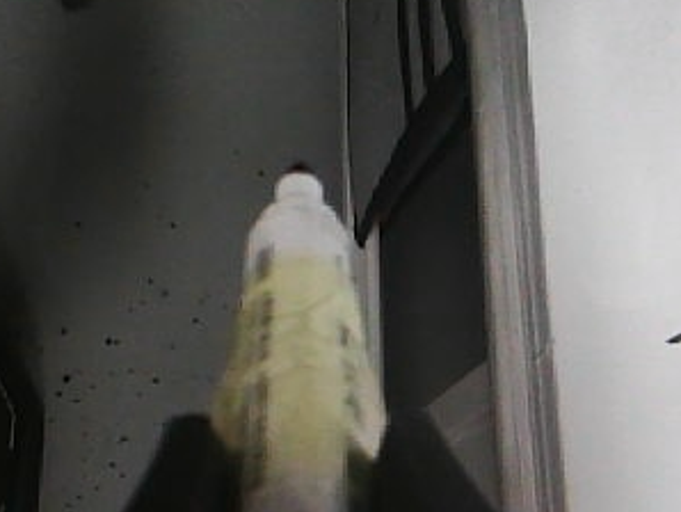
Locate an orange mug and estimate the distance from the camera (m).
I can't find the orange mug in this picture.

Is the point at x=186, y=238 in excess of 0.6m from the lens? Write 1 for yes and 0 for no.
1

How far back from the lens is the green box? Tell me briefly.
I don't see a green box.

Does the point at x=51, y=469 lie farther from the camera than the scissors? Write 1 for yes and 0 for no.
I can't tell, because I don't see any scissors.

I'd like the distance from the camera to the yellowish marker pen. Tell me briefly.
Somewhere near 0.11m.

